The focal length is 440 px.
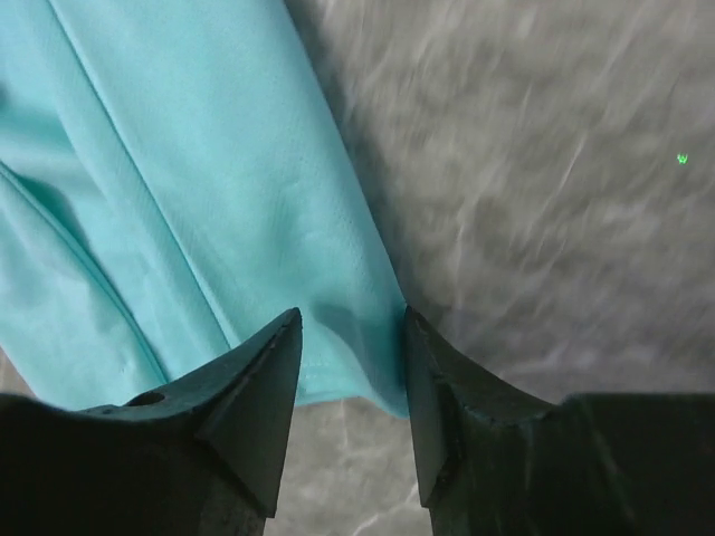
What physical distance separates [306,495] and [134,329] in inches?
4.74

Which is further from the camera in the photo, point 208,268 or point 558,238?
point 208,268

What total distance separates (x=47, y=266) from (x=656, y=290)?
10.00 inches

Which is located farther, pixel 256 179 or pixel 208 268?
pixel 208 268

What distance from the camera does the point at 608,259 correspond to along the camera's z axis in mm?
121

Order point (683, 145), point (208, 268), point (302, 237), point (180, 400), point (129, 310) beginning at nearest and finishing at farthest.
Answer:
point (180, 400), point (683, 145), point (302, 237), point (208, 268), point (129, 310)

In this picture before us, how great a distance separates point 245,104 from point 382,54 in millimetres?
45

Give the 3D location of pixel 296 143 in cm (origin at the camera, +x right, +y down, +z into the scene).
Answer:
(-2.1, -3.7, 13.4)

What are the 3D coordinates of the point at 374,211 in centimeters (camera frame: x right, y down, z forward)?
(0.3, -1.7, 14.1)

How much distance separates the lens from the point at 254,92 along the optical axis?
0.131 meters

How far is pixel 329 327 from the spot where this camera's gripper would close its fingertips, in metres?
0.015

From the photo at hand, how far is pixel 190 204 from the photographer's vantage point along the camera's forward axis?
0.160 meters

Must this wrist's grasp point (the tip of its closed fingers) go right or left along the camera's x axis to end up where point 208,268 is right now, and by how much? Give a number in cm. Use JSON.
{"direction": "left", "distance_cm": 5.6}

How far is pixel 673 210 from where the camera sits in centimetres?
11.0

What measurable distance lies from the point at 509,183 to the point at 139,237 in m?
0.138

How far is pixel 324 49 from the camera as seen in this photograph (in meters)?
0.124

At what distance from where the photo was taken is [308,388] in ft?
0.601

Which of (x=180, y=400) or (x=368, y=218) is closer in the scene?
(x=180, y=400)

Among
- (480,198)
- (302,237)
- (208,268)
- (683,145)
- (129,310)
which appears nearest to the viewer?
(683,145)

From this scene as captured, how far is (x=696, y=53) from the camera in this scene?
9.5 centimetres

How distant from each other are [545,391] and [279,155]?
0.382 ft

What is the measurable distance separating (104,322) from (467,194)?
7.41 inches

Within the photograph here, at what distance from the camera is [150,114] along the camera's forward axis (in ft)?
0.488

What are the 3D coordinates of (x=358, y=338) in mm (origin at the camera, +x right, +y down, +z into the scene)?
(-3, 26, 155)

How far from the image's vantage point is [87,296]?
0.691 feet

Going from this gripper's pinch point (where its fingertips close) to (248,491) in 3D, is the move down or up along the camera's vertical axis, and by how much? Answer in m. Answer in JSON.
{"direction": "down", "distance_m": 0.027}

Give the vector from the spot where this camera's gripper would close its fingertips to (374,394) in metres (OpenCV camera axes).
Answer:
(0.009, 0.029, 0.012)
